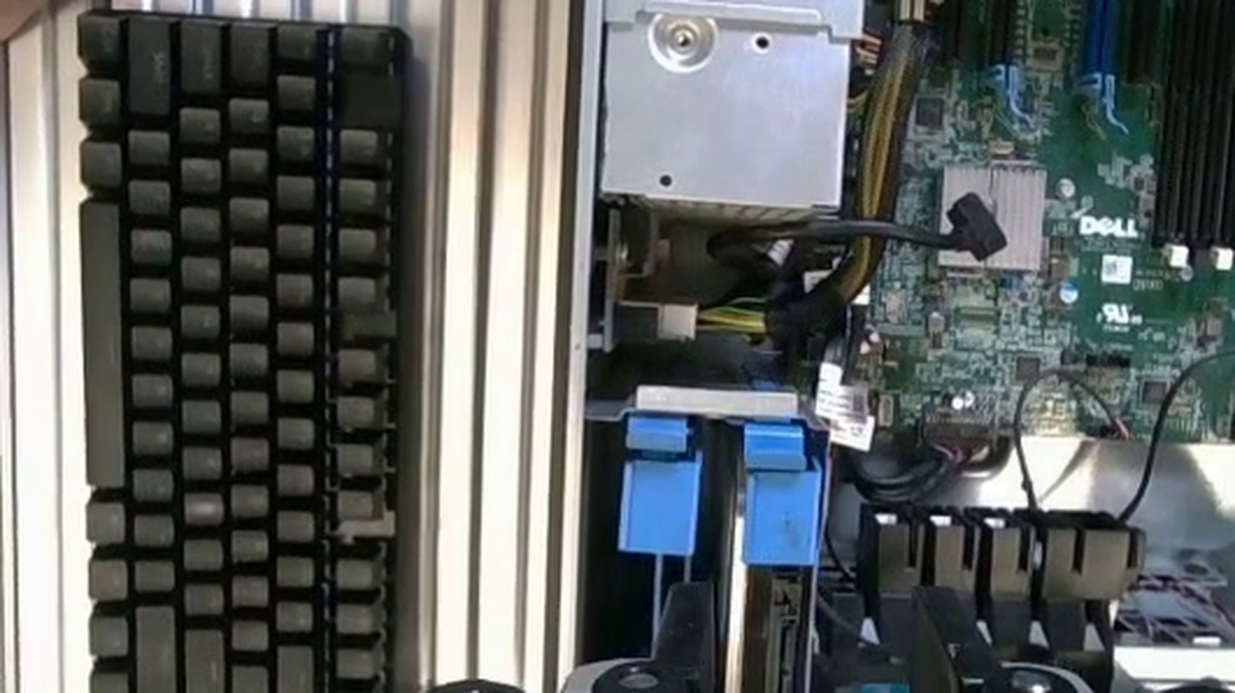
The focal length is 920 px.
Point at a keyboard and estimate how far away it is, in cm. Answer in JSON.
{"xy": [245, 140], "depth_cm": 35.9}
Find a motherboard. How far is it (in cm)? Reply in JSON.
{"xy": [1205, 87], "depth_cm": 39.1}
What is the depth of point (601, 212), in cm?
25.5
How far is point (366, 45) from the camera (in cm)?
35.7
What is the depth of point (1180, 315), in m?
0.405
